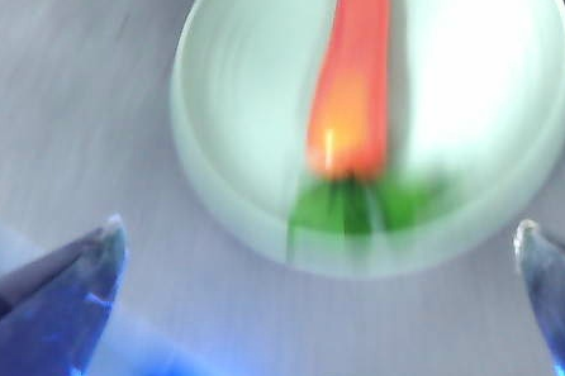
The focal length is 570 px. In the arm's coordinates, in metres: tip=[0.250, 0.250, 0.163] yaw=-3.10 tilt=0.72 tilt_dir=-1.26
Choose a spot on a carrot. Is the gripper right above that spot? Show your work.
Carrot: at (354, 67)
Going straight down, the gripper lands at: (394, 279)
Gap right in the picture: about -0.012 m
Gap up in the picture: about 0.097 m
Picture right, in the arm's axes = (cos(yaw), sin(yaw)) = (cos(-3.10), sin(-3.10)) = (-0.999, -0.042)
Picture up, in the arm's axes = (-sin(yaw), cos(yaw)) = (0.042, -0.999)
Move = gap right * picture right + gap up * picture up = -0.012 * (-0.999, -0.042) + 0.097 * (0.042, -0.999) = (0.016, -0.096) m
New position = tip + move = (0.250, 0.250) + (0.016, -0.096) = (0.266, 0.154) m
Length of the move = sqrt(0.016^2 + (-0.096)^2) = 0.097 m
Lined up (within 0.02 m)? 0.097 >= 0.02, so no
